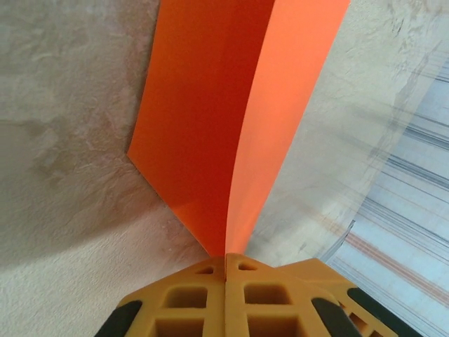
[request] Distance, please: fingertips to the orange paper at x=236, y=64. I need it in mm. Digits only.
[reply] 66
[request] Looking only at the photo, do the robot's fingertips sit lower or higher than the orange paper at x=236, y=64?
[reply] lower
